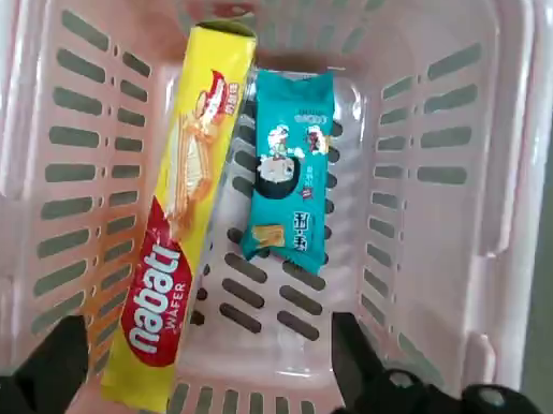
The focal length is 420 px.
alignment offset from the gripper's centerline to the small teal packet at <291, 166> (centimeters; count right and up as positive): +4, +5
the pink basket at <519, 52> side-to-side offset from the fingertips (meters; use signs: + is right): +0.11
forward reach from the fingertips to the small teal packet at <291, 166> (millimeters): 109
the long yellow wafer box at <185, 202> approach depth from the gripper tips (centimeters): 5
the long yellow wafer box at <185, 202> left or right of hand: left
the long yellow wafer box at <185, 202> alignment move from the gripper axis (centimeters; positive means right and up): -2, +3
